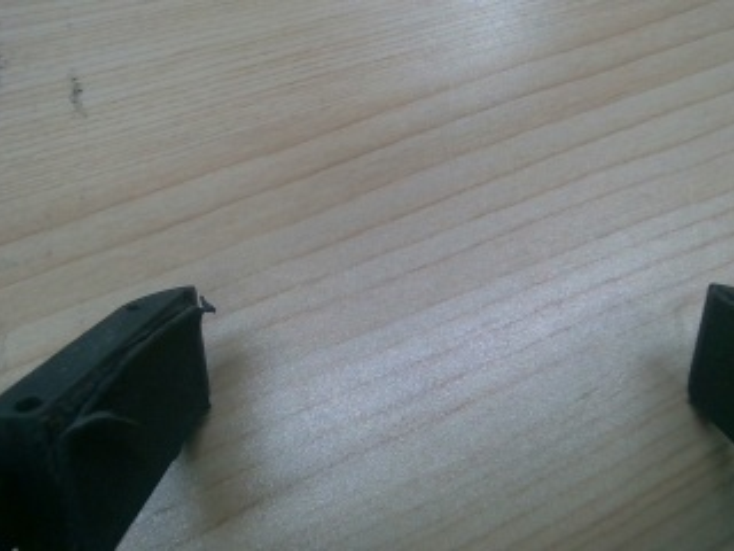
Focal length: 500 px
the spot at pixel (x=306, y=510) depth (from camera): 9.1 cm.
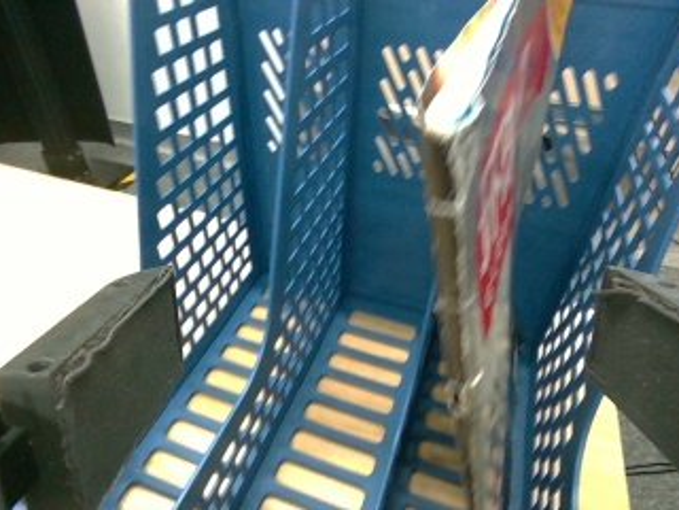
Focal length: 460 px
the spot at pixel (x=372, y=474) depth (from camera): 29.6 cm.
